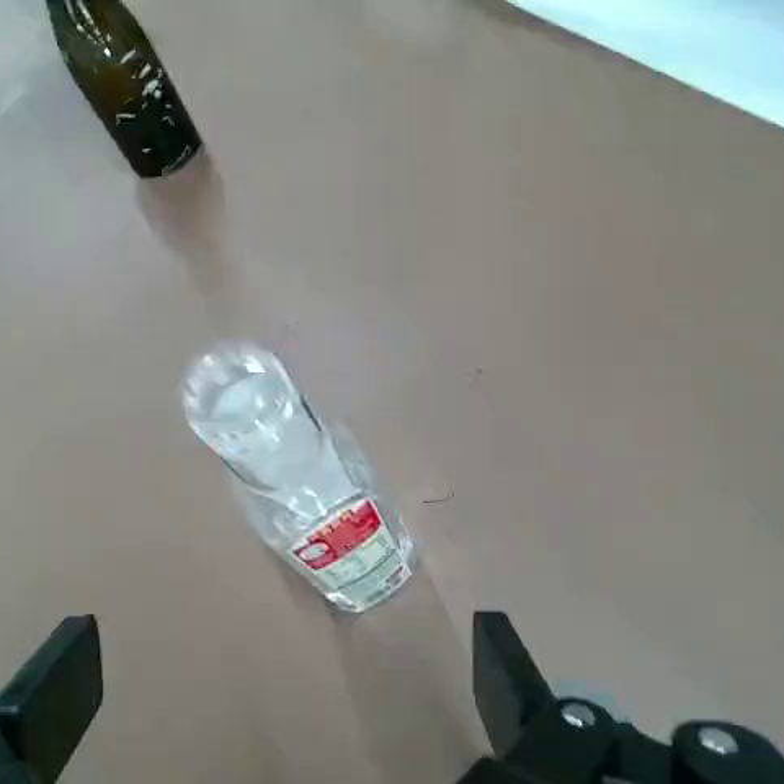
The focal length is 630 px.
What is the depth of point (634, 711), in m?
0.302
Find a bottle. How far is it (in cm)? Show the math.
Position in the image: (113, 61)
Edge pixels: (88, 99), (157, 59)
Apparent span = √((157 − 88)² + (99 − 59)²) = 80 px
Actual span ≈ 8.0 cm
Depth = focal length × actual span ÷ apparent span = 630 × 8.0 ÷ 80 = 63.0 cm
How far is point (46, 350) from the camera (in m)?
0.589
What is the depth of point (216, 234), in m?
0.610
